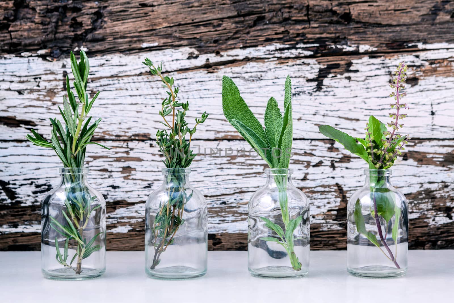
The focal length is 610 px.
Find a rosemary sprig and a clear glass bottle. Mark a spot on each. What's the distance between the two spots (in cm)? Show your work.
Rosemary sprig: pixel (74, 158), depth: about 49.2 cm
Clear glass bottle: pixel (73, 229), depth: about 47.9 cm
Difference across the image: about 5.6 cm
Depth difference = 49.2 - 47.9 = 1.3 cm
Straight-line distance = sqrt(difference across the image^2 + depth difference^2) = sqrt(5.6^2 + 1.3^2) = 5.7 cm
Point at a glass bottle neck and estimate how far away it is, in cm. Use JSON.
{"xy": [73, 175], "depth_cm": 49.1}
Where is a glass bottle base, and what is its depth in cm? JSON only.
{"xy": [72, 274], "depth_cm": 48.0}
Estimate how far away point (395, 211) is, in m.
0.497
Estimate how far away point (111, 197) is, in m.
0.625
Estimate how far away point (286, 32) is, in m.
0.624
